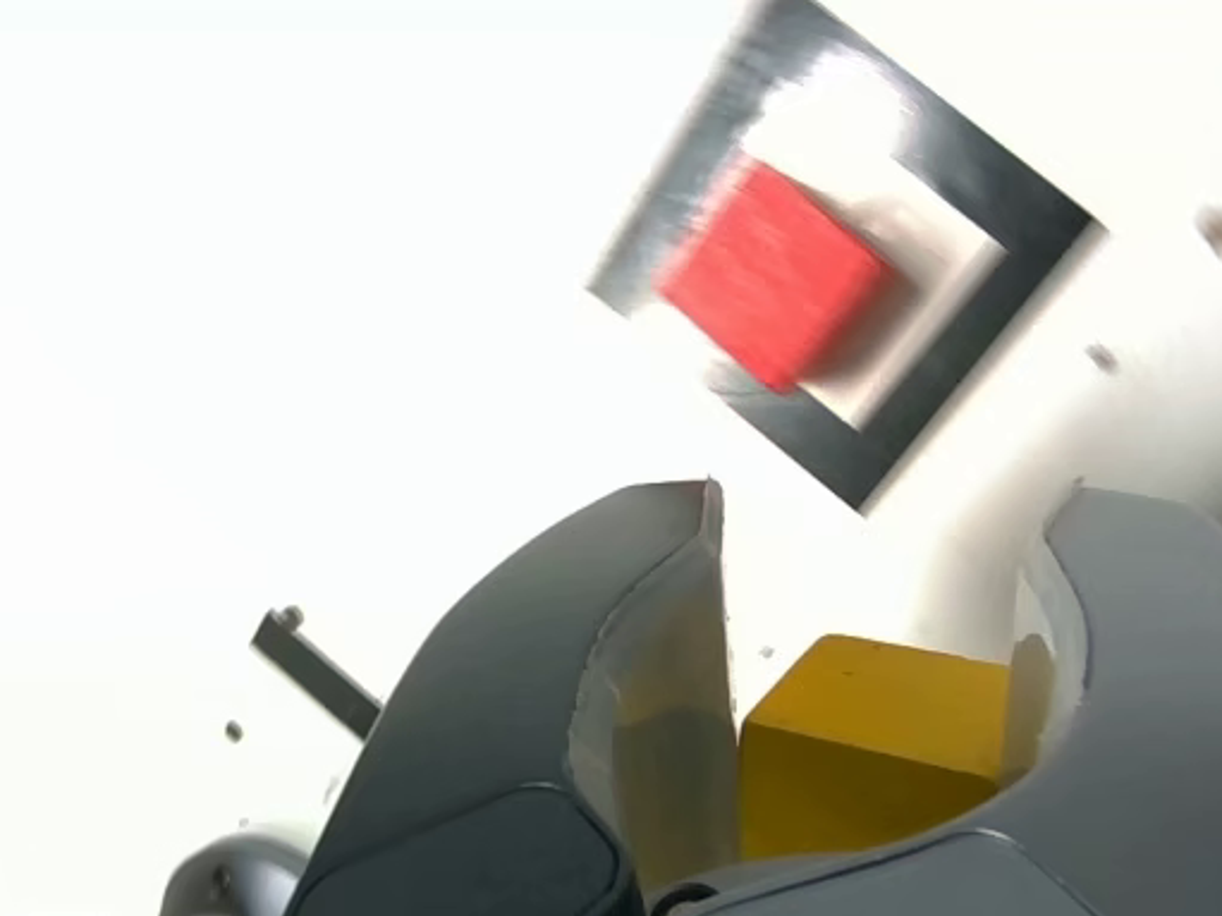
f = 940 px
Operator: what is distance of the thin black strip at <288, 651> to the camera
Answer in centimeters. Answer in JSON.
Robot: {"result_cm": 35.0}
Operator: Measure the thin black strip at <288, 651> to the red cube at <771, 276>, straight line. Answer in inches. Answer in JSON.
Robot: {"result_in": 9.4}
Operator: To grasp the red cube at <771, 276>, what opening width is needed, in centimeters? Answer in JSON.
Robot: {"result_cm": 4.1}
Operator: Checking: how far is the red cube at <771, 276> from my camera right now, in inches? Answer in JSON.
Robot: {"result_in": 8.7}
